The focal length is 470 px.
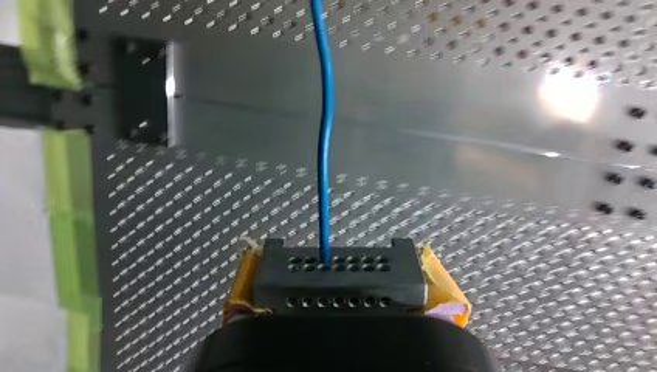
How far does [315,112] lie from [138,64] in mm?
168

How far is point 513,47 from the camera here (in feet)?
1.309

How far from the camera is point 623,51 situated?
39.1cm

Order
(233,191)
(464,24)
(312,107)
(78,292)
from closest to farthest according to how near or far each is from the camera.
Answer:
1. (464,24)
2. (312,107)
3. (233,191)
4. (78,292)

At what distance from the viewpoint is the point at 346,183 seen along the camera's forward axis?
45.5cm

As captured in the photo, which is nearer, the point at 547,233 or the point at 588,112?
the point at 588,112

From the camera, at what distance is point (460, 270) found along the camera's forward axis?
18.58 inches

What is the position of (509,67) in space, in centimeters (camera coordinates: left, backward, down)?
(-15.4, -40.5, -11.4)

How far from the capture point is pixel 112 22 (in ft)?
1.398

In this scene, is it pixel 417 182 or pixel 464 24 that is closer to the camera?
pixel 464 24

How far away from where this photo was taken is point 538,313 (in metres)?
0.479

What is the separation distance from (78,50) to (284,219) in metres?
0.249

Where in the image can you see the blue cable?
(326, 140)

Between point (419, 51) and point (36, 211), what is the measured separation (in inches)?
16.80

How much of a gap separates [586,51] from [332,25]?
21.6 centimetres

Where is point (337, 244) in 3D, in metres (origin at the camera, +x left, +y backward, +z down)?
(-0.007, -0.478, 0.046)

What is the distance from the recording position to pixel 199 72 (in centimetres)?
43.3

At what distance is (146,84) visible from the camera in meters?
0.438
